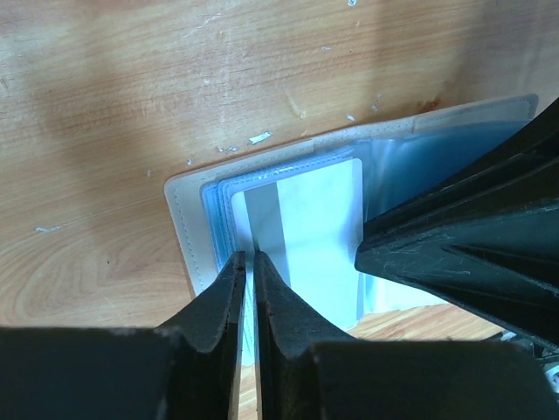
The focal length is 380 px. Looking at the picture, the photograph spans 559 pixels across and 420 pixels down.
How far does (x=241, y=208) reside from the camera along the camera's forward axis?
13.9cm

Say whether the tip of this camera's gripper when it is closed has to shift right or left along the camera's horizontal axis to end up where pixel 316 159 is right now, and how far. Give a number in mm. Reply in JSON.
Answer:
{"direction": "right", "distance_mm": 26}

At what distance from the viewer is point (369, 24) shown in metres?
0.134

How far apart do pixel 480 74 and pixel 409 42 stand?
0.045 meters

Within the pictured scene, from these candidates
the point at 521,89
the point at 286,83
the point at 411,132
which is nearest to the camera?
the point at 286,83

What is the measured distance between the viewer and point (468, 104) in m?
0.173

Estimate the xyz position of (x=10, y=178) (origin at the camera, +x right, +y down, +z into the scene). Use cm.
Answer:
(-8.1, -0.9, 10.8)

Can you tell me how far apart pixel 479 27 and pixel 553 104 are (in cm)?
4.4

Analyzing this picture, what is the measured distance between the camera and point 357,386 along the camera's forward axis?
31mm

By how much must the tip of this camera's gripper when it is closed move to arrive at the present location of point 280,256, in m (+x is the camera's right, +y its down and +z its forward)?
(0.013, 0.000, 0.007)

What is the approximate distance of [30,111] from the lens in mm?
102

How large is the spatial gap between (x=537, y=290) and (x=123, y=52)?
162 millimetres

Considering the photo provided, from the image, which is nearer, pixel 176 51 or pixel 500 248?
pixel 176 51

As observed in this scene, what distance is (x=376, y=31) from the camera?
137 millimetres

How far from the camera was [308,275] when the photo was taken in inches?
6.53

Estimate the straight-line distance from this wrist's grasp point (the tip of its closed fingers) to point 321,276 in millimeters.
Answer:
39

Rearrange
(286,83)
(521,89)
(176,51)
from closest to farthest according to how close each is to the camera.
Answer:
(176,51), (286,83), (521,89)

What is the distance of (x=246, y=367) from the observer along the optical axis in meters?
0.200

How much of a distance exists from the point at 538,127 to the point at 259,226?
0.102 meters

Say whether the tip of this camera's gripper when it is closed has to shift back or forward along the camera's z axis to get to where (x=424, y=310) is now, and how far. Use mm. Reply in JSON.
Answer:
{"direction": "forward", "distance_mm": 98}

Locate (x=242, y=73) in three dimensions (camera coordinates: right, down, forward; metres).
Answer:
(-0.012, -0.045, 0.123)

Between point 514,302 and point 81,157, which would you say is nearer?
point 81,157

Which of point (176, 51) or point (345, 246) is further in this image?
point (345, 246)

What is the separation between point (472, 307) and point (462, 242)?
28 mm

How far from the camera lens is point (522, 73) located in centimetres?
17.9

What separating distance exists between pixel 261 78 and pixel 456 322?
0.754 ft

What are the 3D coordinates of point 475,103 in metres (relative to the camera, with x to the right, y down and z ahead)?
(0.087, -0.047, 0.175)
